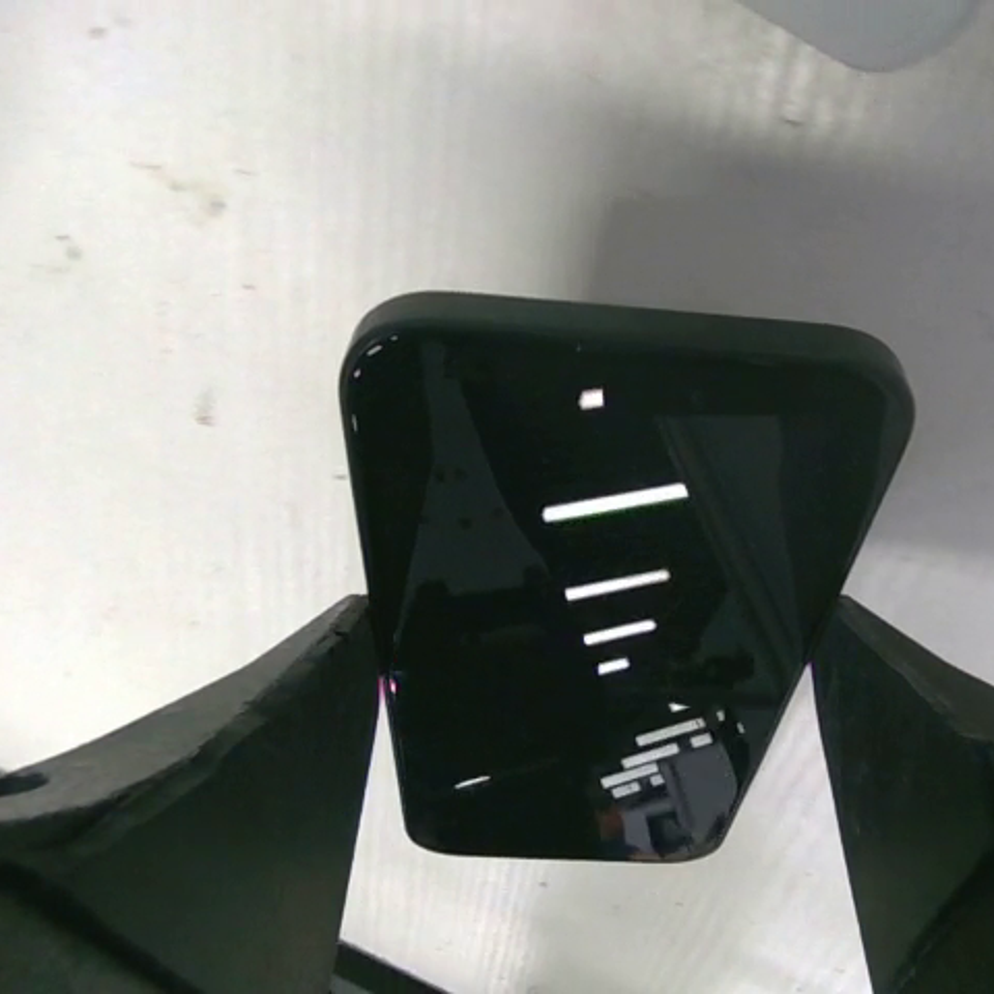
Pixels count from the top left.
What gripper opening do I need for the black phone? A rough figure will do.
0.07m.
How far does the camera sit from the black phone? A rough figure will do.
0.13m.
